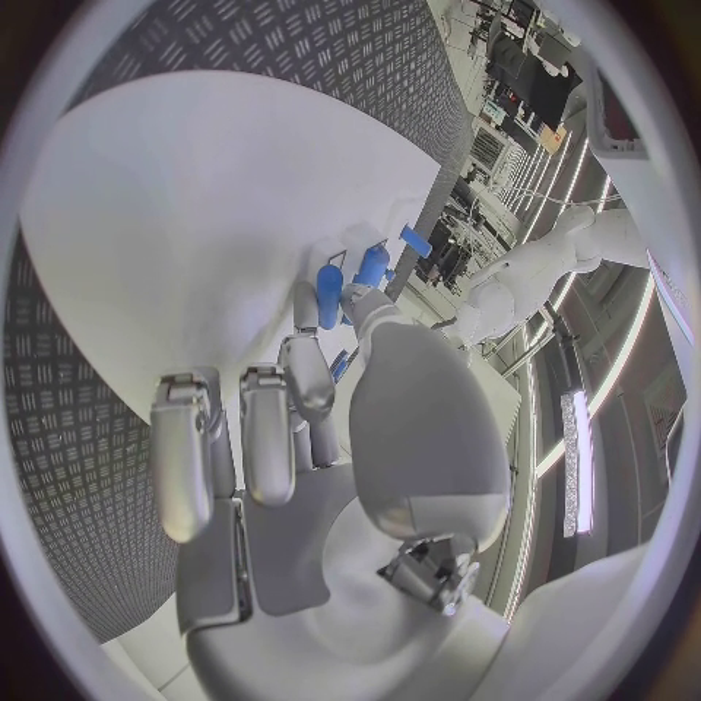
So how far away from us is the point at (232,316) in this picture? No need to be exact. -> About 9 centimetres.
Tell me how far into the scene the point at (238,272) sits, measured from the camera. No need to be exact. -> That's 8 centimetres.
which one is more distant the point at (246,349) or the point at (267,196) -> My answer is the point at (246,349).
How far off is the point at (403,208) from whoever took this picture? No need to be exact. -> Looks like 20 centimetres.
The point at (333,351) — depth? No need to be exact. -> I'd say 30 centimetres.
